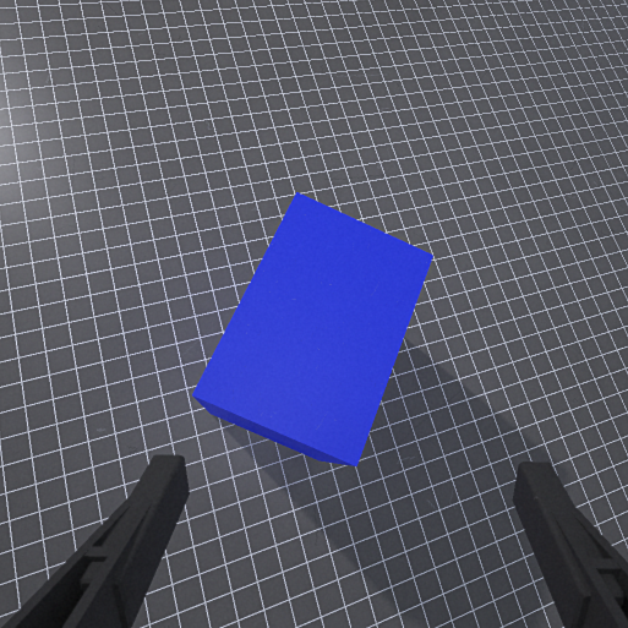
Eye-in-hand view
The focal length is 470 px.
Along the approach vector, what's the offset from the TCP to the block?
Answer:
0.074 m
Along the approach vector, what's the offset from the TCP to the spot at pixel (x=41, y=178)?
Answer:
0.183 m
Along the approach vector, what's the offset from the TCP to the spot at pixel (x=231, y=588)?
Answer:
0.074 m
